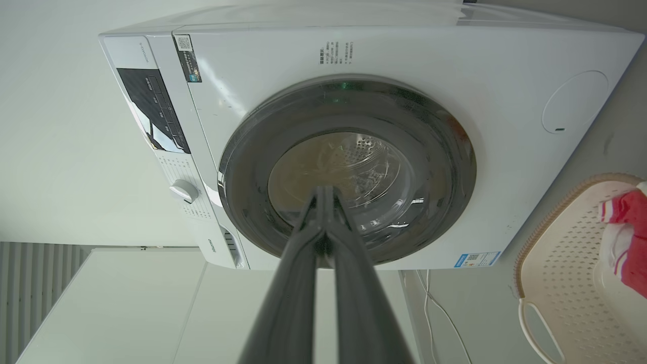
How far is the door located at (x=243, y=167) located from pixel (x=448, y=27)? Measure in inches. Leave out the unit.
14.7
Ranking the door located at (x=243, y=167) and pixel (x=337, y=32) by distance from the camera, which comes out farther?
door located at (x=243, y=167)
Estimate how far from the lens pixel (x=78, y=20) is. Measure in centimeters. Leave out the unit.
76.7
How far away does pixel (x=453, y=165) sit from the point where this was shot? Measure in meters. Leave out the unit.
0.436
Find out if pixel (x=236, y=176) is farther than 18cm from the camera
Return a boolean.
true
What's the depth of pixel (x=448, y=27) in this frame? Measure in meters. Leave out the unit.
0.338
